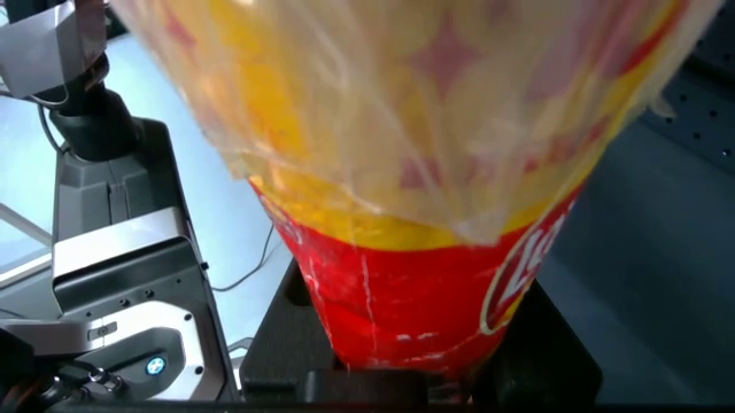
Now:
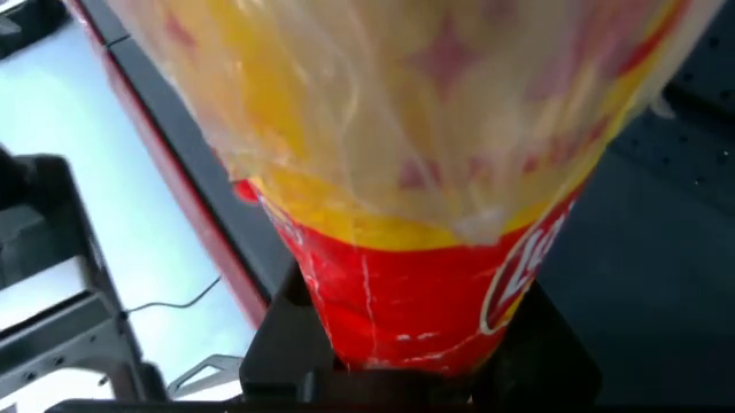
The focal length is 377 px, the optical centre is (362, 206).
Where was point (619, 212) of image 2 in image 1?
[708, 216]
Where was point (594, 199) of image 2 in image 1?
[682, 202]
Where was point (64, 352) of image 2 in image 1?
[155, 288]
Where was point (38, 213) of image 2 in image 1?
[142, 167]
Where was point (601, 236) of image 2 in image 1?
[688, 236]
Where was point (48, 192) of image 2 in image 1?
[152, 149]
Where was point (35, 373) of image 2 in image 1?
[129, 301]
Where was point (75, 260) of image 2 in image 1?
[171, 210]
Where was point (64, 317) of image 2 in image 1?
[158, 257]
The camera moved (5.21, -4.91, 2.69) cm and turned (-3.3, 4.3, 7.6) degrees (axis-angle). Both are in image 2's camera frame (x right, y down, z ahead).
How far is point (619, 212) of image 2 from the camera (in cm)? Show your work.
Match in image 1: (708, 216)
Lens distortion: small
Corrected for the turn = (708, 216) rotated by (3.3, -4.3, -7.6) degrees = (657, 153)
Shift in y = 153 - 212 = -59 px
Pixels from centre = 153 - 206 = -53 px
Depth = (focal length × move down - pixels from centre × move ahead) / shift = (377 × (-4.91) - (-53) × 2.69) / (-59) = (-1851.07 - (-142.57)) / (-59) = -1708.5 / (-59) = 29.0 cm
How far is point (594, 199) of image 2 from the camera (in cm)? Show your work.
Match in image 1: (682, 202)
Lens distortion: small
Corrected for the turn = (682, 202) rotated by (3.3, -4.3, -7.6) degrees = (633, 143)
Shift in y = 143 - 199 = -56 px
Pixels from centre = 143 - 206 = -63 px
Depth = (focal length × move down - pixels from centre × move ahead) / shift = (377 × (-4.91) - (-63) × 2.69) / (-56) = (-1851.07 - (-169.47)) / (-56) = -1681.6 / (-56) = 30.0 cm
